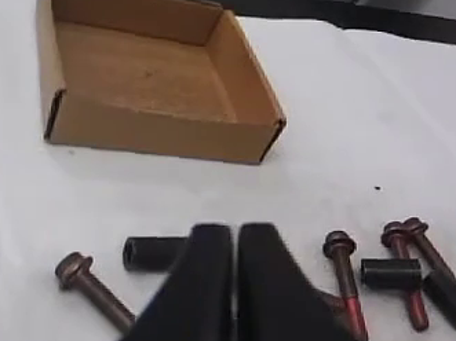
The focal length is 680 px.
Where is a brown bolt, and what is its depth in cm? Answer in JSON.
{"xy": [72, 271], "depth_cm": 32.3}
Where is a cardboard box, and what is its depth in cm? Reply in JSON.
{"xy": [148, 70], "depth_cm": 51.0}
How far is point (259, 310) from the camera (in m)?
0.09
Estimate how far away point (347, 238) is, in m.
0.41
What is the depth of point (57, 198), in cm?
37.3
